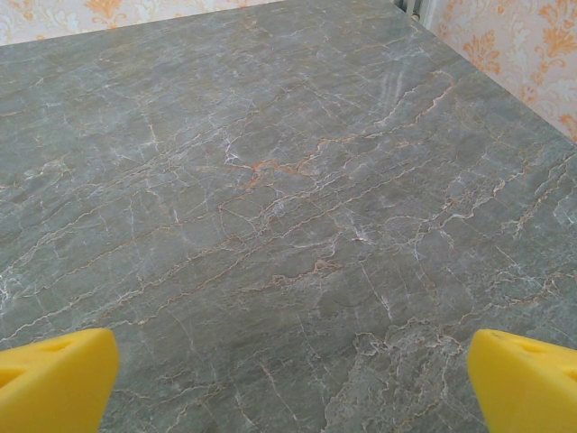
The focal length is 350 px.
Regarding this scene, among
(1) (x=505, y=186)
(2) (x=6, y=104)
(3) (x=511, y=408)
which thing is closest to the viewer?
(3) (x=511, y=408)

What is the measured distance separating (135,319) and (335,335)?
9.4 cm

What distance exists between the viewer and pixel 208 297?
172mm

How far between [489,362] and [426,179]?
0.149 m

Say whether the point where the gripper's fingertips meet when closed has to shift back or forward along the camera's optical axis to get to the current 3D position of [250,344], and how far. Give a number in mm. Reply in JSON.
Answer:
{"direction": "forward", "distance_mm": 64}

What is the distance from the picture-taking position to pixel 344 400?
142 mm

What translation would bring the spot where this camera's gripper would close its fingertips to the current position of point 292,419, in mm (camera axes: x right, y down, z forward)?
(0, 46, 44)

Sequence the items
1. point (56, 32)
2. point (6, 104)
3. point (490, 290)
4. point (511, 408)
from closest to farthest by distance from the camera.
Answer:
point (511, 408) → point (490, 290) → point (6, 104) → point (56, 32)

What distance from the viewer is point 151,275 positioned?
0.593ft

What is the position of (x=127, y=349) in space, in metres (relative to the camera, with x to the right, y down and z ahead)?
(-0.074, 0.061, 0.157)

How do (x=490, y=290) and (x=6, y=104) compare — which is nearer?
(x=490, y=290)

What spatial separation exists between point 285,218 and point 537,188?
0.504 feet

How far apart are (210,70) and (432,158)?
20.3cm

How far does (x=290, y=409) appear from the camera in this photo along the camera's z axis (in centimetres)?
14.0

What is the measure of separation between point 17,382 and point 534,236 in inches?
8.68

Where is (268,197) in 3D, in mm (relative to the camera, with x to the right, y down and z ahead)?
(-14, -10, 213)

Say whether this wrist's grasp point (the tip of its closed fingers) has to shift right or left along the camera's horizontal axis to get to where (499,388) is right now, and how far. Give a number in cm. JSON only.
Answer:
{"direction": "right", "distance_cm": 4.8}

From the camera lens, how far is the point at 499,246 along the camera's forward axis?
18.6cm

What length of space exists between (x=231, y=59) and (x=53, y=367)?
30.5cm

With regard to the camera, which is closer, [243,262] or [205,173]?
[243,262]

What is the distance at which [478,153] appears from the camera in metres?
0.232

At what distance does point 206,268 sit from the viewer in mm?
182

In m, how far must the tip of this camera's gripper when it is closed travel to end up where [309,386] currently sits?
0.064

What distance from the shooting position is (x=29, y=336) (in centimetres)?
16.2

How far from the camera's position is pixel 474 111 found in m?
0.261

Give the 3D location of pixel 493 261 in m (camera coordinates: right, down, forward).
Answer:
(0.104, 0.024, 0.180)

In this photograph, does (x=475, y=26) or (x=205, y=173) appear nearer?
(x=205, y=173)
